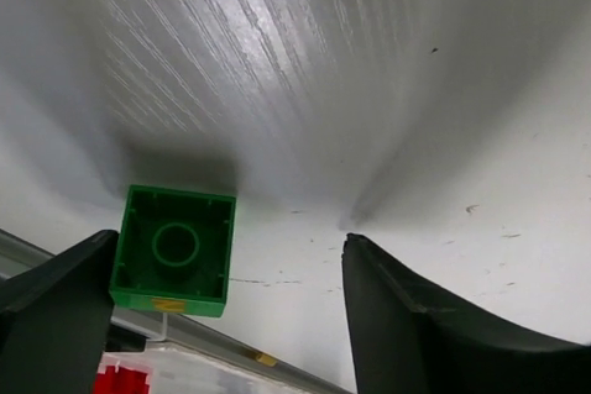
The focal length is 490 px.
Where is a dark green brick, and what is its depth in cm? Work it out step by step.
Location: (173, 250)
Edges: (117, 245), (229, 256)
Apparent span = √((229 - 117)² + (256 - 245)²) = 113 px
Physical span ≈ 3.0 cm
Distance from the camera = focal length × physical span / apparent span = 490 × 3.0 / 113 = 13.0 cm
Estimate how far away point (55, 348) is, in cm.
9.8
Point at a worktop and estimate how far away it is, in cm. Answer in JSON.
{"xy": [343, 36], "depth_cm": 8.3}
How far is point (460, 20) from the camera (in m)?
0.08
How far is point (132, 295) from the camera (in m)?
0.13
